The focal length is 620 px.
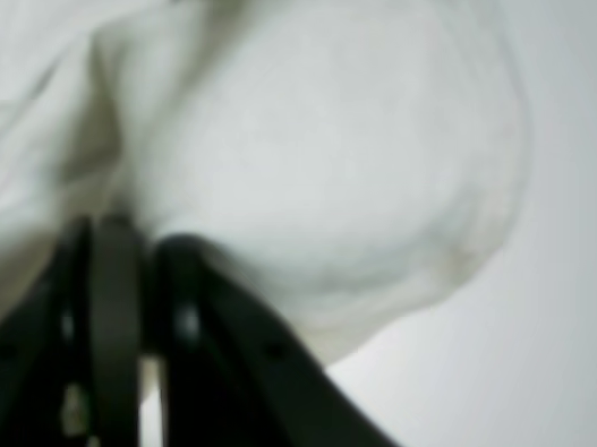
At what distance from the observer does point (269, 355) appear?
0.270ft

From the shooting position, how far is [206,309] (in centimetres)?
9.0

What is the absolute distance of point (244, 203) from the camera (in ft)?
0.372

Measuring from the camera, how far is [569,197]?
0.625 ft

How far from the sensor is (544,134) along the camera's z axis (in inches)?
7.47

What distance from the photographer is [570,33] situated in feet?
0.637

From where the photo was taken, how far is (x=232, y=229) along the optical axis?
0.111m

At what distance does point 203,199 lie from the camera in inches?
4.32

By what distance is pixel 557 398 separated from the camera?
0.185 metres

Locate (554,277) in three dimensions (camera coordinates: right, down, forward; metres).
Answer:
(0.066, 0.016, 0.187)
